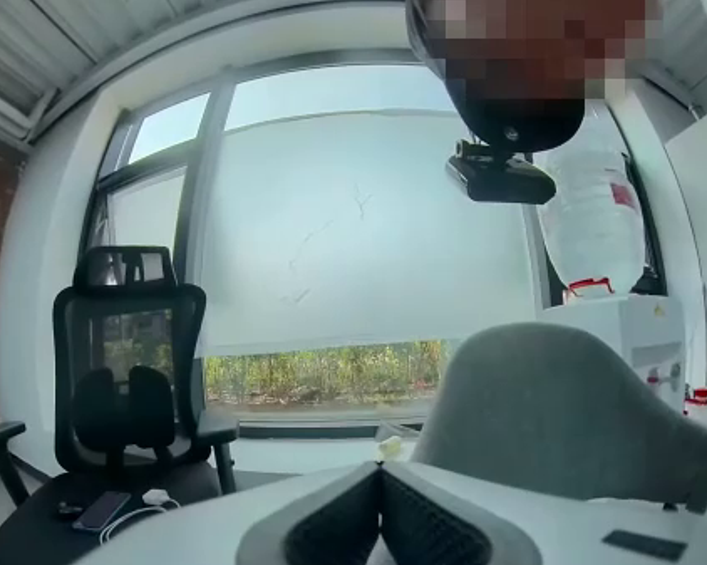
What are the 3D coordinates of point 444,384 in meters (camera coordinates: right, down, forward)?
(0.107, 0.118, 0.267)

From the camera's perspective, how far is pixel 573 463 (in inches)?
7.93

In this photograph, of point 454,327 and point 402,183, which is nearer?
point 454,327

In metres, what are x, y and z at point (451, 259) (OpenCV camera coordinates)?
(0.429, -0.114, 1.080)

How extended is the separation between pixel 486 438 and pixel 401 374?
825mm

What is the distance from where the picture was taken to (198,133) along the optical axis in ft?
4.242

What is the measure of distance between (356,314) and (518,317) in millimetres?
733

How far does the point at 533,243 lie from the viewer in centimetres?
101.8

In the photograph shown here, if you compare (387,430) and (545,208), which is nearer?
(545,208)

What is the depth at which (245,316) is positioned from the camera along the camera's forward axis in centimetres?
112.0

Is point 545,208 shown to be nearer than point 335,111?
Yes

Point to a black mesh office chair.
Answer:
(121, 391)

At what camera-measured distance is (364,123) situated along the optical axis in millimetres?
1290

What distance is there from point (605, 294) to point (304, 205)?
46.47 inches

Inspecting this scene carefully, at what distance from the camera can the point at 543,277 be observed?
960 mm

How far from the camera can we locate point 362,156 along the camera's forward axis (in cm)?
123.9

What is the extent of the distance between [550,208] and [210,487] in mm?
1128

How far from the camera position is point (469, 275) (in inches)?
41.56
